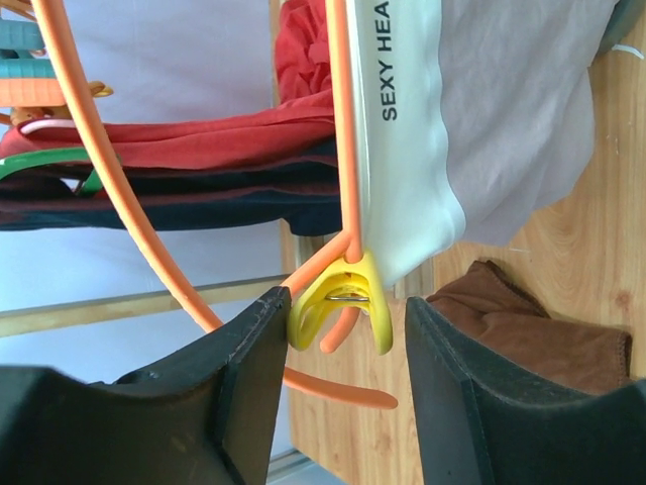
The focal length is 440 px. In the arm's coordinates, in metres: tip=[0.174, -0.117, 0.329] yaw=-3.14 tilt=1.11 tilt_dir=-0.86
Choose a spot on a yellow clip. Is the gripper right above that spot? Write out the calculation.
Yellow clip: pixel (367, 288)
Where the gripper would land: (360, 298)
Offset right in the picture ≈ 0.002 m
Offset up in the picture ≈ 0.004 m
Picture right, in the arm's axes = (cos(yaw), sin(yaw)) = (cos(-3.14), sin(-3.14)) = (-1.000, -0.002)
Picture up, in the arm's axes = (-sin(yaw), cos(yaw)) = (0.002, -1.000)
Move = offset right * picture right + offset up * picture up = 0.002 * (-1.000, -0.002) + 0.004 * (0.002, -1.000) = (-0.002, -0.004) m
Target = tip + move = (0.174, -0.117) + (-0.002, -0.004) = (0.172, -0.121) m
Length of the move = sqrt((-0.002)^2 + (-0.004)^2) = 0.004 m
Lined up (within 0.02 m)? 0.004 < 0.02, so yes
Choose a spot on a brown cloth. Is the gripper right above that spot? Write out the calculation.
Brown cloth: pixel (529, 323)
Where the gripper would land: (360, 298)
Offset right in the picture ≈ -0.099 m (measured in the arm's xy plane; from this camera angle, the point appears right of the landing spot)
Offset up in the picture ≈ -0.084 m
Picture right, in the arm's axes = (cos(yaw), sin(yaw)) = (cos(-3.14), sin(-3.14)) = (-1.000, -0.002)
Picture up, in the arm's axes = (-sin(yaw), cos(yaw)) = (0.002, -1.000)
Move = offset right * picture right + offset up * picture up = -0.099 * (-1.000, -0.002) + (-0.084) * (0.002, -1.000) = (0.099, 0.084) m
Target = tip + move = (0.174, -0.117) + (0.099, 0.084) = (0.273, -0.033) m
Length of the move = sqrt(0.099^2 + 0.084^2) = 0.130 m
Lined up (within 0.02 m)? 0.130 >= 0.02, so no
